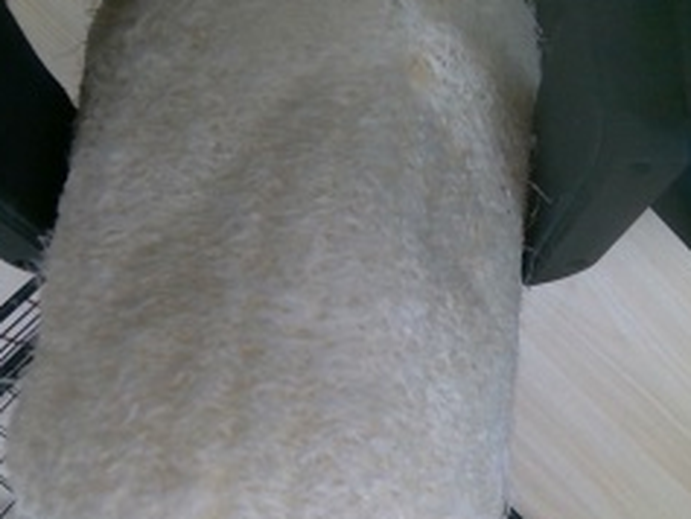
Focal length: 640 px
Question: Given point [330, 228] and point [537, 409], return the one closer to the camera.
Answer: Point [330, 228].

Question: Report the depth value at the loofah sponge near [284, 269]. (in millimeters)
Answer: 62 millimetres.

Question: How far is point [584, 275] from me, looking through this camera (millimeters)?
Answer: 328 millimetres.

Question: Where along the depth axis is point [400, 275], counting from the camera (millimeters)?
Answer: 64 millimetres.

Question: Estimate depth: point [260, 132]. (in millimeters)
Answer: 68 millimetres.

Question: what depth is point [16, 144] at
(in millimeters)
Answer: 80 millimetres.

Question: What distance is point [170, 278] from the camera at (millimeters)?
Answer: 65 millimetres.

